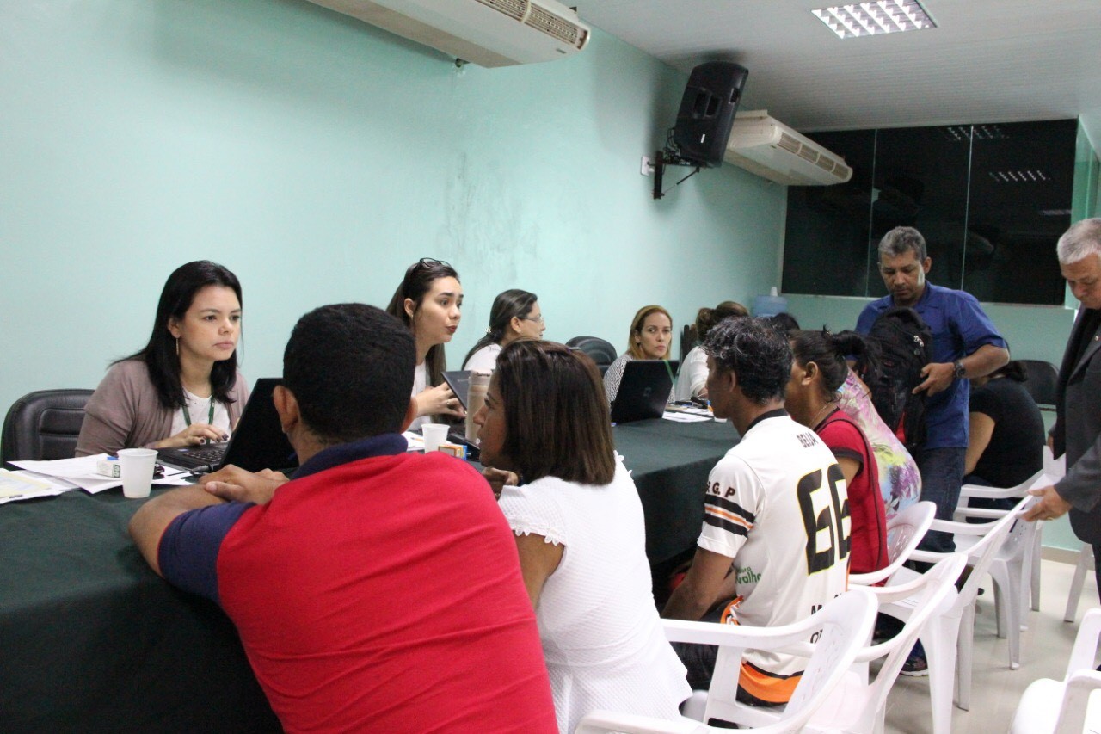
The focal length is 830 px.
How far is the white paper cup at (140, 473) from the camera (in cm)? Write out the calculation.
Edges: (137, 448), (137, 498)
True size ~ 8.8 cm
Size in the image = 498 - 448 = 50 px
Distance from the camera = focal length * true size / size in the image = 830 * 8.8 / 50 = 146.1 cm
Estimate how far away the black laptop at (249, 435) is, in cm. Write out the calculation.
Edges: (158, 454), (296, 454)
True size ~ 27.2 cm
Size in the image = 296 - 158 = 138 px
Distance from the camera = focal length * true size / size in the image = 830 * 27.2 / 138 = 163.6 cm
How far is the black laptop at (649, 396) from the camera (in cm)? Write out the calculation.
Edges: (612, 420), (678, 362)
True size ~ 33.1 cm
Size in the image = sqrt((678 - 612)**2 + (420 - 362)**2) = 88 px
Distance from the camera = focal length * true size / size in the image = 830 * 33.1 / 88 = 312.2 cm
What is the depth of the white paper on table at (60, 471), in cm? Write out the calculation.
Edges: (10, 463), (106, 455)
True size ~ 18.2 cm
Size in the image = sqrt((106 - 10)**2 + (463 - 455)**2) = 96 px
Distance from the camera = focal length * true size / size in the image = 830 * 18.2 / 96 = 157.4 cm
